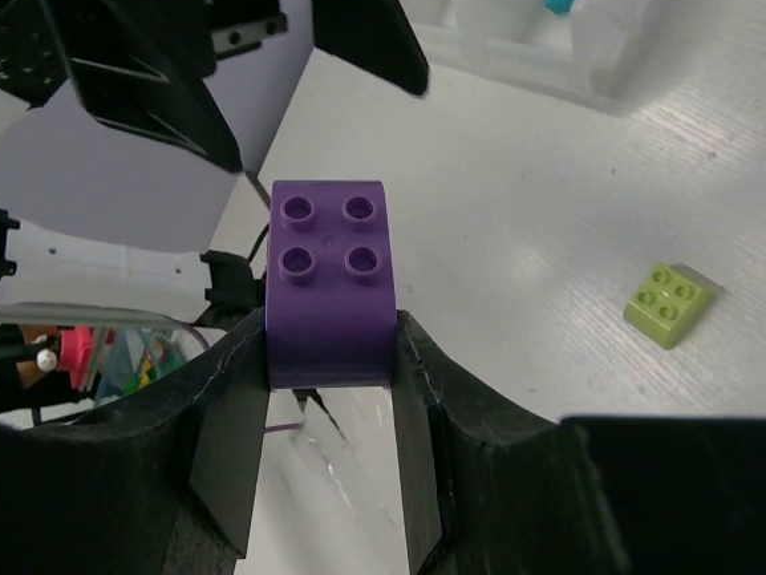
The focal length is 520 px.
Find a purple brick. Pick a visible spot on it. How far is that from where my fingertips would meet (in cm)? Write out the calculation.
Where the fingertips would meet: at (332, 318), depth ≈ 14.9 cm
Purple brick: at (331, 308), depth ≈ 12.9 cm
Forward = object depth - fingertip depth = 12.9 - 14.9 = -2.0 cm
Right of the fingertips ≈ 0.0 cm
Down from the fingertips ≈ -0.5 cm
Straight-line distance = √(forward² + right² + down²) = √((-2.0)² + 0.0² + (-0.5)²) = 2.1 cm
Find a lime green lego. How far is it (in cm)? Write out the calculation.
Location: (669, 302)
Edge pixels: (646, 333), (687, 278)
Size in pixels = √((687 - 646)² + (333 - 278)²) = 69 px
True size ≈ 4.4 cm
Distance from the camera = focal length · true size / size in pixels = 520 · 4.4 / 69 = 33.2 cm
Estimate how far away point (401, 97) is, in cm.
57.9
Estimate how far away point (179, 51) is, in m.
0.17
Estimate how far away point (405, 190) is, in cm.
55.6
